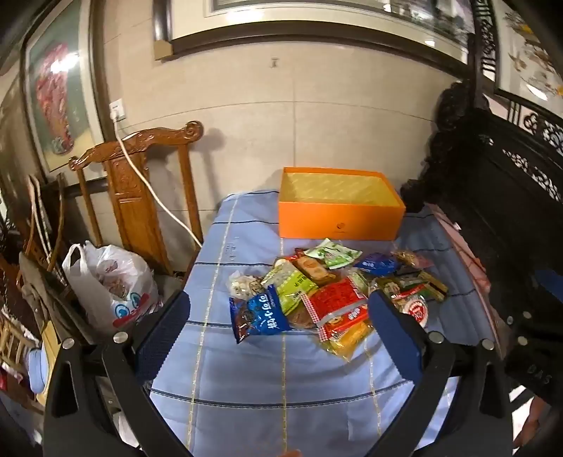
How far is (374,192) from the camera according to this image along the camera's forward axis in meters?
0.683

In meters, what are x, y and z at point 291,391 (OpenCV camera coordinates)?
(0.020, 0.263, 0.288)

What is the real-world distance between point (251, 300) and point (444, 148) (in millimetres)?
719

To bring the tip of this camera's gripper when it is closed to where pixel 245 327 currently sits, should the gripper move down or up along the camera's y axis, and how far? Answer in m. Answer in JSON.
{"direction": "down", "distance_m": 0.132}

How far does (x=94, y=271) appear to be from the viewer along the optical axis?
0.558 meters

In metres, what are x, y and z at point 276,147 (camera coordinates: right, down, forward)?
(-0.009, -0.275, 0.669)

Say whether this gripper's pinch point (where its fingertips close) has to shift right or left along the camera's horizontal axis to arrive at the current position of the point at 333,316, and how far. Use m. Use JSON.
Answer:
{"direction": "right", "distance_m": 0.084}

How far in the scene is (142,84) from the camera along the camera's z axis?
512 mm

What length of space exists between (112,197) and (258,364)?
0.756 meters

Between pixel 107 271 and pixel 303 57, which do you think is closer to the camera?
pixel 303 57

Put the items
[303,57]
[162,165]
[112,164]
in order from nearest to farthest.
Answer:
[303,57], [112,164], [162,165]

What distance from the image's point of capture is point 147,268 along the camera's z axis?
2.181 ft

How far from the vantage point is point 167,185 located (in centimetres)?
77.5

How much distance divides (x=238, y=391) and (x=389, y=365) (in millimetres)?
271

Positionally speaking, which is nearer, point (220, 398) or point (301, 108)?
point (220, 398)

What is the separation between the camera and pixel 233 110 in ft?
1.947

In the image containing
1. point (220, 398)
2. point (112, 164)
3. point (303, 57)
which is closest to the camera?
point (220, 398)

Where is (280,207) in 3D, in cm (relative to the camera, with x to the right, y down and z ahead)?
(0.4, -6.0, 52.8)

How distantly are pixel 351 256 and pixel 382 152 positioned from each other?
421 millimetres

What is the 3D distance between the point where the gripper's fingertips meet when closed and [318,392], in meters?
0.285

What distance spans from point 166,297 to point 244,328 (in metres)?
0.514

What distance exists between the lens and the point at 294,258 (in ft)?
1.589

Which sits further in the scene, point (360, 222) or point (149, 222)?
point (149, 222)

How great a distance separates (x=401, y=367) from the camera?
2.61 inches

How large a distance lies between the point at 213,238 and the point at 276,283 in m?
0.265

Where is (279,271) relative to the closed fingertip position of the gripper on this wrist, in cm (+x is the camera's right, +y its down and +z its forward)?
(0.0, 4.5, 30.9)

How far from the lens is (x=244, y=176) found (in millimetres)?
740
